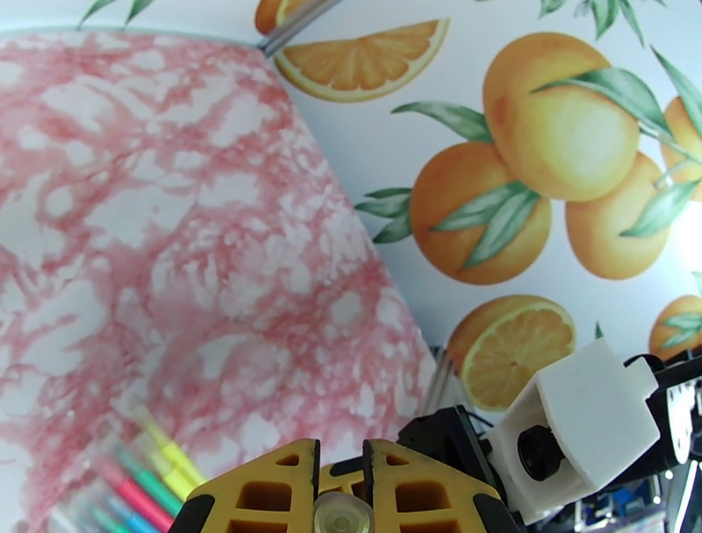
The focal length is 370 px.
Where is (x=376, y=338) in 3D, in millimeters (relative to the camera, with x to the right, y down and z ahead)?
(50, 101, 555)

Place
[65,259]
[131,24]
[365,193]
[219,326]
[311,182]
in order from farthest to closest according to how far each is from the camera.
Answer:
[365,193], [311,182], [131,24], [219,326], [65,259]

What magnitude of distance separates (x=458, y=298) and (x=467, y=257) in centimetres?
8.8

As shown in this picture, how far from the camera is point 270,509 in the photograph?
73 mm

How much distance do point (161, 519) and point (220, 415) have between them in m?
0.117

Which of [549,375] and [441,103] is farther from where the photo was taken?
[441,103]

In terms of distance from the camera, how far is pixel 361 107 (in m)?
0.643

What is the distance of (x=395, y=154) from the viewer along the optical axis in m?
0.654

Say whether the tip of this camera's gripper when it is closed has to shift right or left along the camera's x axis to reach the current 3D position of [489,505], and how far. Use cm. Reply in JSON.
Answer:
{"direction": "right", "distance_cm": 2.5}

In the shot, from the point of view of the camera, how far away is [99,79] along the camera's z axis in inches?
11.49

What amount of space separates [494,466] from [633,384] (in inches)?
3.48

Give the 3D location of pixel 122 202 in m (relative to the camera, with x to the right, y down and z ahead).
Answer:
(-0.200, -0.062, 0.288)

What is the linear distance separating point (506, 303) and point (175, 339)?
596 millimetres

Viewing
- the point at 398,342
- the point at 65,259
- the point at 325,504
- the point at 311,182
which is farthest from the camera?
the point at 398,342

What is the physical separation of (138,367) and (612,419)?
0.297 metres

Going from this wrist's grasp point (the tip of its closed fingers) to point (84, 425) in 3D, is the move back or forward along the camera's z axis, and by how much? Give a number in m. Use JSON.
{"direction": "forward", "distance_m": 0.105}

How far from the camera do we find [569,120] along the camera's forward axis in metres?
0.498

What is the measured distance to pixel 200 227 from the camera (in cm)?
35.9

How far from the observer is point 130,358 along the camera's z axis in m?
0.250

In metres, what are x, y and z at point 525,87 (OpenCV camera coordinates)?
(0.306, -0.309, 0.509)

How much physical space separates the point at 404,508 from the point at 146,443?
238 millimetres

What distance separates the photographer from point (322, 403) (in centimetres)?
40.7

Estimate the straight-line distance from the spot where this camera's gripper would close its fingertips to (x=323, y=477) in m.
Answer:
0.048

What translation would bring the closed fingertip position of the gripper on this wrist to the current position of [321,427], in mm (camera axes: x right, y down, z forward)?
(-27, 126, 300)

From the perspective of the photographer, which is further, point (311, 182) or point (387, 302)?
point (387, 302)

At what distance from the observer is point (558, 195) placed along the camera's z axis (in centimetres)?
55.7

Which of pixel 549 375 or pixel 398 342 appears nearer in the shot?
pixel 549 375
